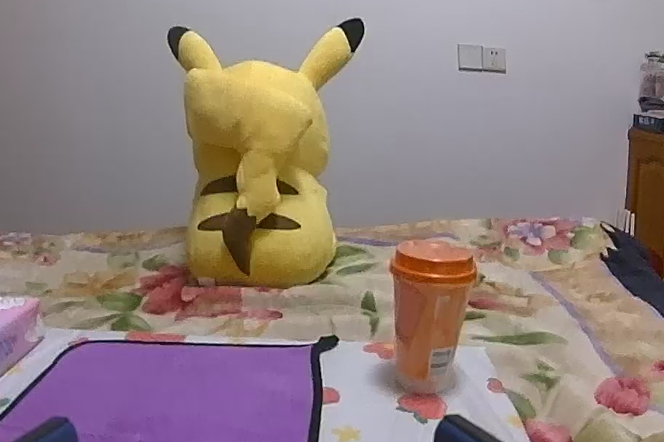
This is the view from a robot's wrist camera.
- In a selfie-style mirrored version of this photo, is the orange cup at (432, 271) on the left side?
Options: no | yes
- yes
- If the orange cup at (432, 271) drifted to the left in the image and the yellow plush toy at (262, 228) didn't move, would the two get closer horizontally?
Options: no | yes
- yes
